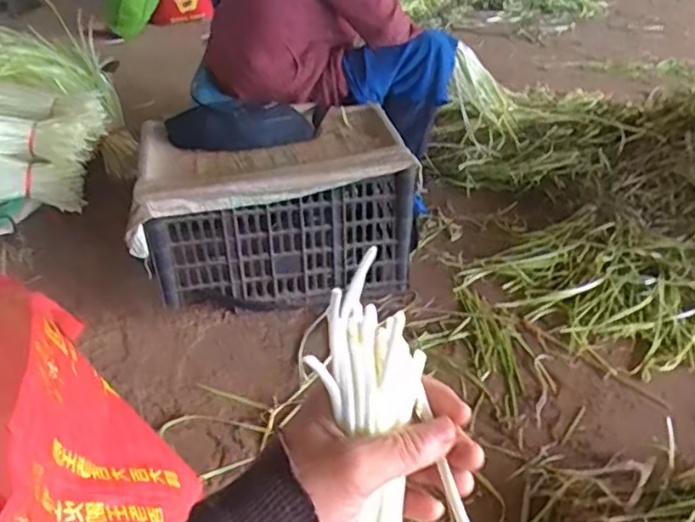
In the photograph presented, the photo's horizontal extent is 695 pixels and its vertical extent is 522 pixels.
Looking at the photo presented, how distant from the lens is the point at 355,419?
1.004ft

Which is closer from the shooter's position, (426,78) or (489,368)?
(489,368)

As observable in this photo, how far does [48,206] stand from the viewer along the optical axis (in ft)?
4.338

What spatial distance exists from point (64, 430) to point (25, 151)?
70.7 cm

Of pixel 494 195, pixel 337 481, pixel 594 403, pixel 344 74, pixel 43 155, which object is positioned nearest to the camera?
pixel 337 481

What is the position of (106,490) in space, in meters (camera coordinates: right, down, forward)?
(-0.296, 0.281, 0.784)

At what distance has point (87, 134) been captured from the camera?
1.383 m

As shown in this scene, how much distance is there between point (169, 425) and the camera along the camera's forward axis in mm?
1038

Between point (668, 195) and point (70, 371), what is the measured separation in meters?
1.432

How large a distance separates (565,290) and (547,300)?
1.89 inches

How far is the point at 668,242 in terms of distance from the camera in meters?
1.343

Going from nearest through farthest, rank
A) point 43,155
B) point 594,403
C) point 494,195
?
point 594,403 → point 43,155 → point 494,195

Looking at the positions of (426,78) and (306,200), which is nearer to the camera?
(306,200)

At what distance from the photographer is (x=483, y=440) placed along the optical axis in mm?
1019

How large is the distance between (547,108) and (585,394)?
1014mm

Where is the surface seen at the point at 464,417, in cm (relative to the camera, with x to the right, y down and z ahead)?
(5.9, 7.8, 32.1)

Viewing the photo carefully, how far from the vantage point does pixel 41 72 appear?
1517 millimetres

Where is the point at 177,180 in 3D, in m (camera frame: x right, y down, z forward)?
(-0.321, -0.152, 1.208)

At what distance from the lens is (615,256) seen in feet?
4.397

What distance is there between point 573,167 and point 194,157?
99.8 cm

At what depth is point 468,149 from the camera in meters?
1.767

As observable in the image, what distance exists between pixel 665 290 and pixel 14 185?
131.0cm
